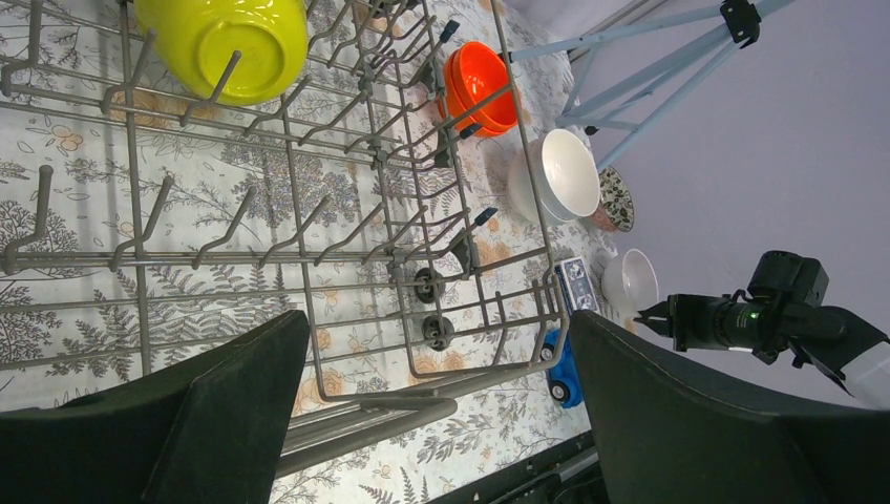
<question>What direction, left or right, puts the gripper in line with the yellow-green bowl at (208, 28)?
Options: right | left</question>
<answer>left</answer>
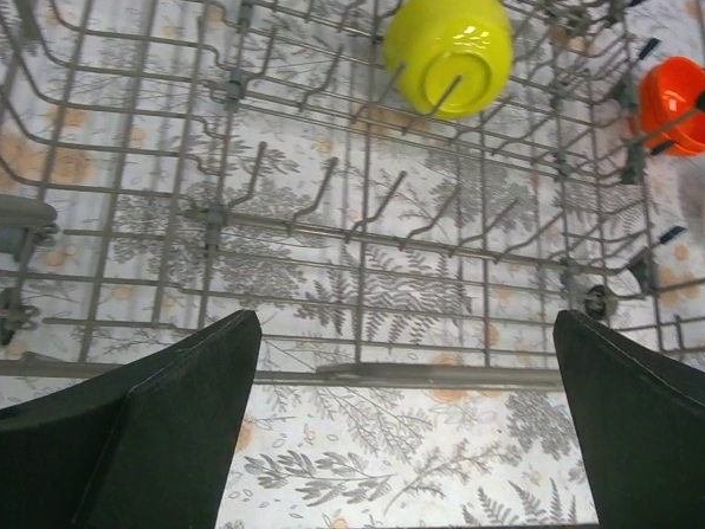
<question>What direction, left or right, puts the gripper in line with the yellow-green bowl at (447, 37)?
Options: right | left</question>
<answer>right</answer>
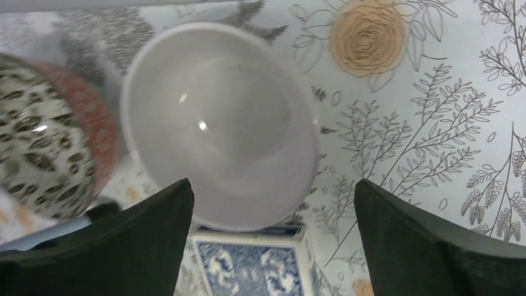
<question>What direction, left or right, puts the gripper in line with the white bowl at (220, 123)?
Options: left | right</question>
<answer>left</answer>
